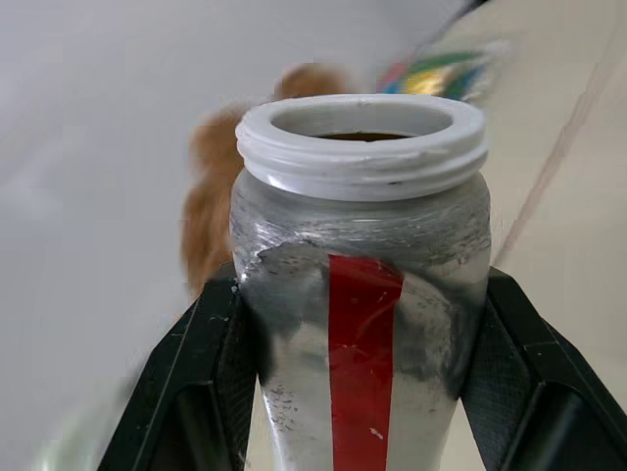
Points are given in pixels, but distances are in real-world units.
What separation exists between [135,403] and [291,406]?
3.2 cm

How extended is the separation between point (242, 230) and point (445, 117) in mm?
41

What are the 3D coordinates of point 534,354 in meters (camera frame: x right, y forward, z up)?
(0.035, 0.060, -0.018)

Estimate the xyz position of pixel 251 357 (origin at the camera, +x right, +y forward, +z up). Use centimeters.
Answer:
(-1.3, 7.9, -2.5)

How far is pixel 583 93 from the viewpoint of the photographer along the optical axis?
25.2cm

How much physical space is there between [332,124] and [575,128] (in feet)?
0.746

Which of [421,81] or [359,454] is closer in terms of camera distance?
[359,454]

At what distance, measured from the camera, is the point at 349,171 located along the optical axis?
2.14 inches

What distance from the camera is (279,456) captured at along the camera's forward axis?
0.094 meters

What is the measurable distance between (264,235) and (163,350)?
2.6 centimetres

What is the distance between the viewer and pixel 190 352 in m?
0.063

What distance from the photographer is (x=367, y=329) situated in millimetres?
63

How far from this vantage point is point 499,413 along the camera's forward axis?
0.067m

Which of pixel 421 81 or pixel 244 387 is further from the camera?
pixel 421 81

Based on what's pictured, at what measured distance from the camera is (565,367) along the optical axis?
59 millimetres

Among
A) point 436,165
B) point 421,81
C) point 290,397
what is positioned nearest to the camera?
point 436,165

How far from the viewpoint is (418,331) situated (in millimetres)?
64

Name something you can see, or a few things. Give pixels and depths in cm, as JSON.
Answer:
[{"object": "jar", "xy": [361, 294], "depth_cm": 6.0}]
